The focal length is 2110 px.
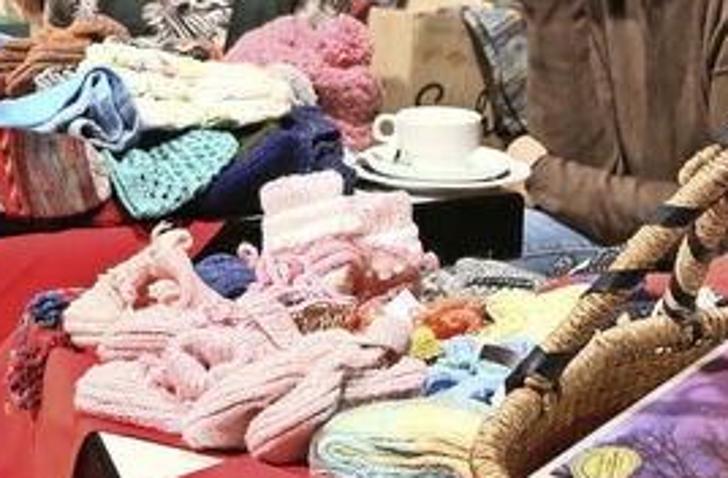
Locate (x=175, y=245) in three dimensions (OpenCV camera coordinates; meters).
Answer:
(-0.17, 0.01, 1.95)

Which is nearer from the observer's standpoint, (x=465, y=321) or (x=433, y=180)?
(x=465, y=321)

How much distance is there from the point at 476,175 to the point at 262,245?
0.33 m

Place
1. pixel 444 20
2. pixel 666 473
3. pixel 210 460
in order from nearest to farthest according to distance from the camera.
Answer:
1. pixel 666 473
2. pixel 210 460
3. pixel 444 20

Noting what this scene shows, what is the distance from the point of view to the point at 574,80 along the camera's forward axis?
273cm

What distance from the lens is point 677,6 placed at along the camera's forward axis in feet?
8.36

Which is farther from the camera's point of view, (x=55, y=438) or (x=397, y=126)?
(x=397, y=126)

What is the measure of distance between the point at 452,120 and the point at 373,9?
1460mm

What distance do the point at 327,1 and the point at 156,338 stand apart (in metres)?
1.80

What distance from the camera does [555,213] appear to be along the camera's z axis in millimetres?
2591

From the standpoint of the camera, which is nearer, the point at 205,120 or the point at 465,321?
the point at 465,321

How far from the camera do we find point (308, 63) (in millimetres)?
2706

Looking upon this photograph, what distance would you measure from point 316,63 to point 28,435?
0.95 metres

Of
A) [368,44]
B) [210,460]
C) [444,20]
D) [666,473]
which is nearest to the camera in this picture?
[666,473]

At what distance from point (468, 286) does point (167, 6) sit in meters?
1.64

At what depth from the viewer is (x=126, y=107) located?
240 centimetres

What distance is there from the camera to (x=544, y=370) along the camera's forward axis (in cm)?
115

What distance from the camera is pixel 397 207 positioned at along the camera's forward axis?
80.7 inches

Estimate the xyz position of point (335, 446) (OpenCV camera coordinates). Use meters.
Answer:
(-0.02, 0.15, 1.55)

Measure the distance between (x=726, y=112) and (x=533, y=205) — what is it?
32cm

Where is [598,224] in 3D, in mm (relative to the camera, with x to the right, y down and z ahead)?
(282, -18, 2535)

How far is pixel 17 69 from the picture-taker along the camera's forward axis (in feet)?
8.65

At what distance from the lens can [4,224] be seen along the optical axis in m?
2.31
